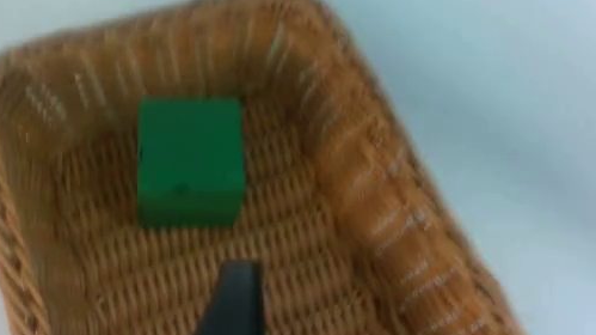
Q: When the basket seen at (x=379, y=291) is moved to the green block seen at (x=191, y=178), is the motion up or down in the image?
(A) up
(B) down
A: (A) up
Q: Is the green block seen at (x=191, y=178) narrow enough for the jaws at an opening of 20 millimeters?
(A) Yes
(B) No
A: (B) No
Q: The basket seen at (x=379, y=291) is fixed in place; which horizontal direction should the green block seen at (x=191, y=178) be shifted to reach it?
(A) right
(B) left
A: (A) right
